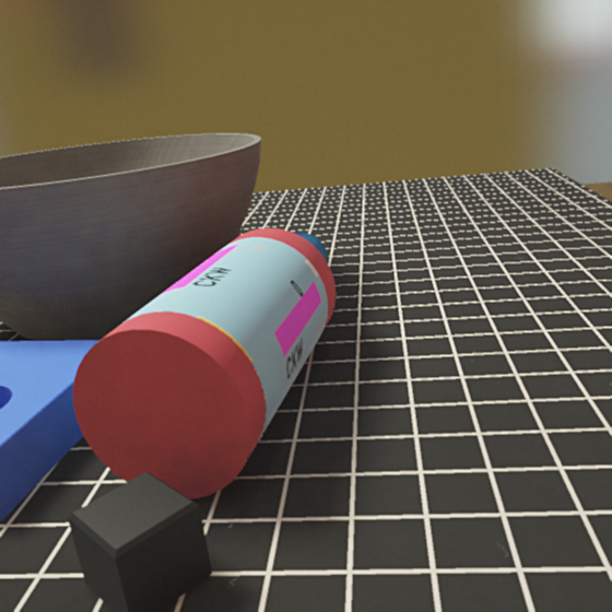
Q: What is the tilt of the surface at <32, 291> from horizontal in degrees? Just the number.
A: 61
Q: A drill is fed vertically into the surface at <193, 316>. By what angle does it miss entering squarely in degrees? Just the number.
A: 20
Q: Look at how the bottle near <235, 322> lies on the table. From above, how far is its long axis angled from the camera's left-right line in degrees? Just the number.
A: 75
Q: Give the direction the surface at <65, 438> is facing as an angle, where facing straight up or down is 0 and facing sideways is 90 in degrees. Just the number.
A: 90
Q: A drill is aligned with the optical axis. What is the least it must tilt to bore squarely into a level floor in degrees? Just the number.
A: 70
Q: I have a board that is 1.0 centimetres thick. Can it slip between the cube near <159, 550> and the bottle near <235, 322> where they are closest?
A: Yes
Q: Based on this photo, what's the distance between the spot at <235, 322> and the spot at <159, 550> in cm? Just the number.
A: 7.7
